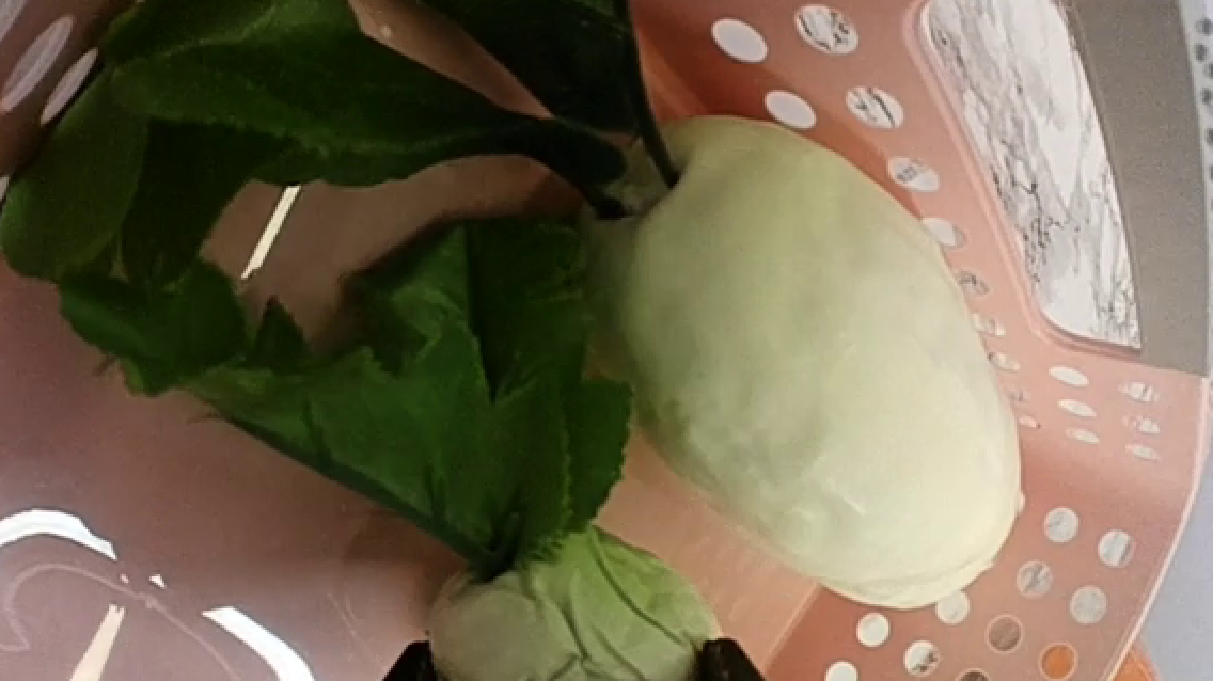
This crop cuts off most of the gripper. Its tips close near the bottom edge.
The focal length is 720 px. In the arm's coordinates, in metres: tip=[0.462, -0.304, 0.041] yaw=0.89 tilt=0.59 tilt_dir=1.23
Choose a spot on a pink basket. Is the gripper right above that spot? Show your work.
Pink basket: pixel (90, 547)
Where the gripper would land: (573, 674)
Gap right in the picture ≈ -0.059 m
Gap up in the picture ≈ 0.023 m
Picture right, in the arm's axes = (cos(yaw), sin(yaw)) = (cos(0.89), sin(0.89)) = (0.629, 0.777)
Picture up, in the arm's axes = (-sin(yaw), cos(yaw)) = (-0.777, 0.629)
Move = gap right × picture right + gap up × picture up = -0.059 × (0.629, 0.777) + 0.023 × (-0.777, 0.629) = (-0.055, -0.031) m
New position = tip + move = (0.462, -0.304) + (-0.055, -0.031) = (0.407, -0.335) m
Distance to move = √((-0.055)² + (-0.031)²) = 0.063 m
Lined up (within 0.02 m)? 0.063 ≥ 0.02, so no
